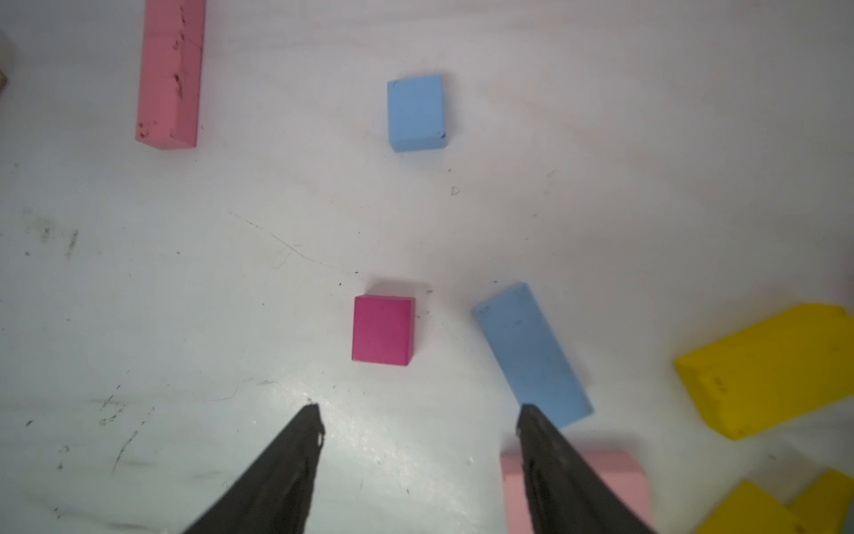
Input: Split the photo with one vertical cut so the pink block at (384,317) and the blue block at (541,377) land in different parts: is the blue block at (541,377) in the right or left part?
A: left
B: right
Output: B
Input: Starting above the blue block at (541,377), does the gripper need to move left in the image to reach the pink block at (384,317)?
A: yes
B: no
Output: A
